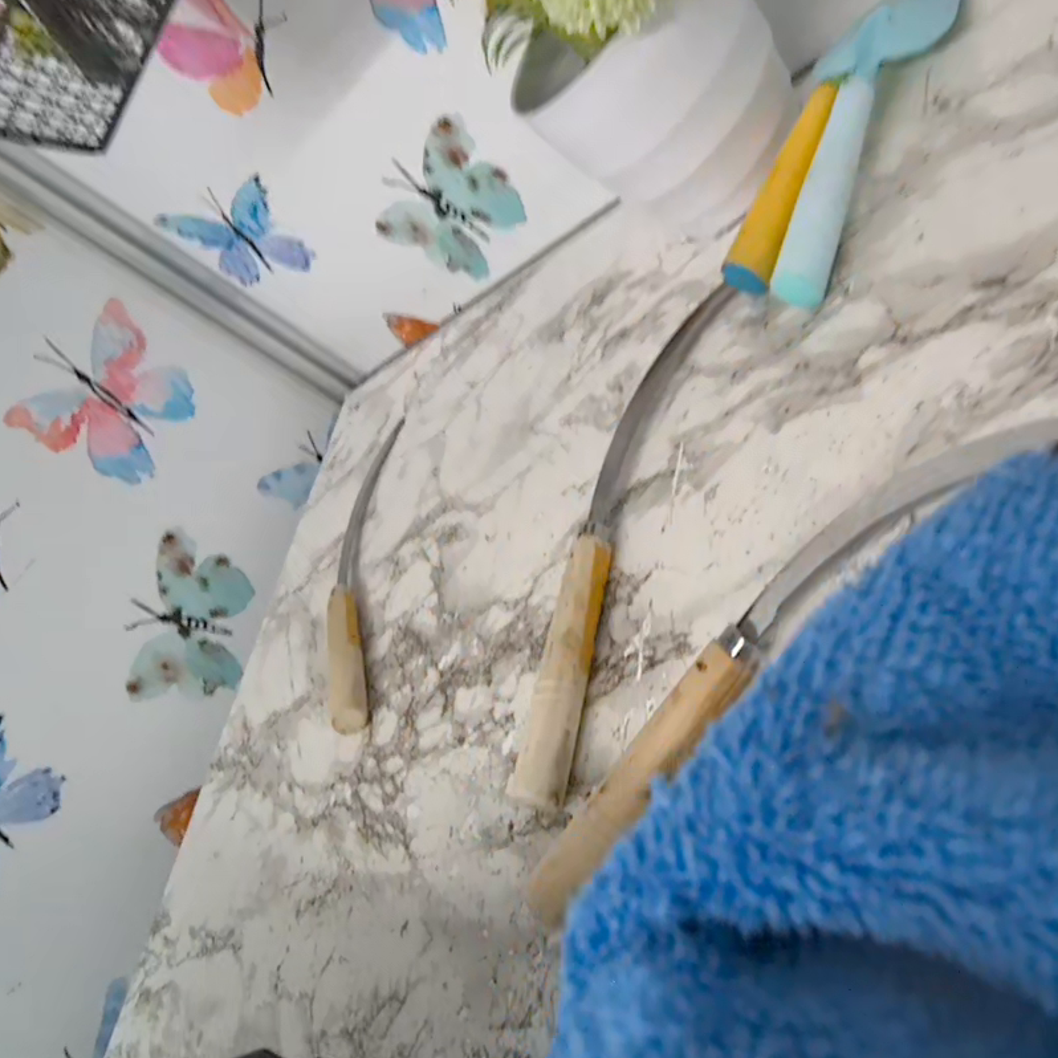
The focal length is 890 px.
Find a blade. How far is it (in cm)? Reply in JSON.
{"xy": [692, 329], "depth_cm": 47.1}
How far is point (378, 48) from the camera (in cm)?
59.2
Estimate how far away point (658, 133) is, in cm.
43.1
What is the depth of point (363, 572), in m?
0.672
